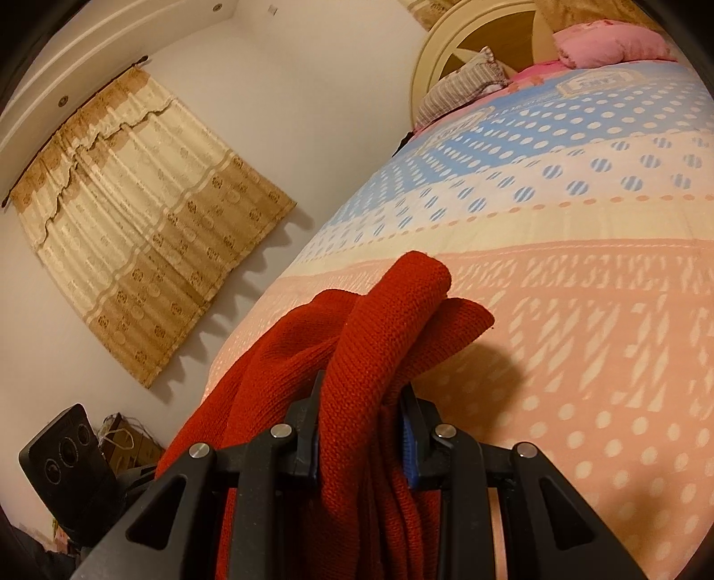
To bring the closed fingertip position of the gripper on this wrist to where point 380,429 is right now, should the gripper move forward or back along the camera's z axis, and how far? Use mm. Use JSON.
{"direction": "back", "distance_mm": 36}

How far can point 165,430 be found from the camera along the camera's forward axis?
135.2 centimetres

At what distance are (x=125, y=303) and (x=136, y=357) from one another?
33.0cm

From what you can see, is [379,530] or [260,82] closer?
[379,530]

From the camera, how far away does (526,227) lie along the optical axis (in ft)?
0.780

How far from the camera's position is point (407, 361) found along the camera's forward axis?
0.111m

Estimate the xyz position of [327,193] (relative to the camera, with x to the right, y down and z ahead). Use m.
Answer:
(-0.239, -0.837, 1.890)

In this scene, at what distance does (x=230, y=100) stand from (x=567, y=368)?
2.294m

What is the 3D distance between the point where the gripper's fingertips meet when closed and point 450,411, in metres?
0.085

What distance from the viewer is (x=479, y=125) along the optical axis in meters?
0.619

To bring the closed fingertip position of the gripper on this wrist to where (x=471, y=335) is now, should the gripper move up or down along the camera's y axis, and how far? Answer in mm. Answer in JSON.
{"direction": "up", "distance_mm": 23}

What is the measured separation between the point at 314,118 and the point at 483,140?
1804 millimetres

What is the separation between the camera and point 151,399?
1303 millimetres

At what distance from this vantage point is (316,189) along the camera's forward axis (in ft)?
6.048

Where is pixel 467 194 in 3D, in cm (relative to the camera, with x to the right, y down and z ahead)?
(16.3, -17.0, 36.8)

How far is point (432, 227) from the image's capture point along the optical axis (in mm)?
379

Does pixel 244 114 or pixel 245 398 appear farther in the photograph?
pixel 244 114

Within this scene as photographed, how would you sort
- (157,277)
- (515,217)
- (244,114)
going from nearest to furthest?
(515,217)
(157,277)
(244,114)

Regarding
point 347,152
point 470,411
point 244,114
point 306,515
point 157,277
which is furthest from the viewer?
point 347,152

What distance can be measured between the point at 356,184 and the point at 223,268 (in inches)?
47.67

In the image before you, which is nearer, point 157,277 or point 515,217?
point 515,217

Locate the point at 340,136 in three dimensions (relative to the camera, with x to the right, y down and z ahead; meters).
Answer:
(-0.158, -1.378, 1.901)

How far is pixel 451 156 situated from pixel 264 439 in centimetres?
69.0

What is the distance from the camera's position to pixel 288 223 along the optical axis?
5.769 feet

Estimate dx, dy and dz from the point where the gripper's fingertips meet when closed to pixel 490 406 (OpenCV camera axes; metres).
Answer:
(0.083, 0.028, 0.025)

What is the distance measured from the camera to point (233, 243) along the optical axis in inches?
60.01

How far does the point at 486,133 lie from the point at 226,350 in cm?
94.1
